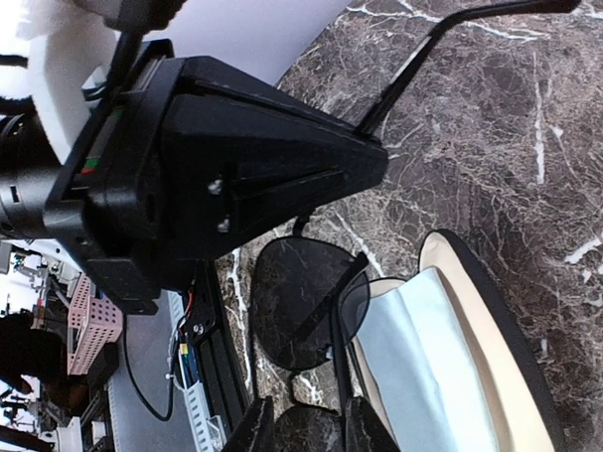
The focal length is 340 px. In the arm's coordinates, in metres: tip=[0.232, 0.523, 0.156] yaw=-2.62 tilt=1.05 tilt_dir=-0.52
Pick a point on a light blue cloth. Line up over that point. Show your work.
Light blue cloth: pixel (420, 363)
Going straight down, the gripper lands at: (450, 386)
Offset right in the image ~ -0.019 m
Offset up in the image ~ 0.017 m
Image right, in the arm's axes = (cos(yaw), sin(yaw)) = (cos(-2.62), sin(-2.62)) = (-0.867, -0.498)
Image up, in the arm's axes = (-sin(yaw), cos(yaw)) = (0.498, -0.867)
Move = offset right * image right + offset up * image up = -0.019 * (-0.867, -0.498) + 0.017 * (0.498, -0.867) = (0.025, -0.005) m
Target = tip + move = (0.232, 0.523) + (0.025, -0.005) = (0.257, 0.518) m
Length of the move = sqrt(0.025**2 + (-0.005)**2) = 0.025 m
Lined up before moving (within 0.02 m)? 0.025 >= 0.02, so no
